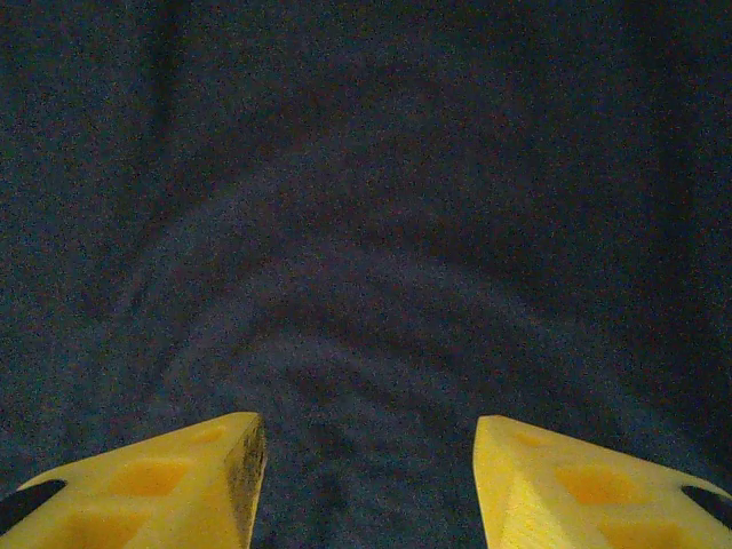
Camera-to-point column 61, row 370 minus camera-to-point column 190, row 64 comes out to 0.075 m.
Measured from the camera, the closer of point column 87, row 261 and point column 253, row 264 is point column 253, row 264.
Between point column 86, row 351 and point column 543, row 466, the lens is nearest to point column 543, row 466.
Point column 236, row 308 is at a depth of 0.179 m.
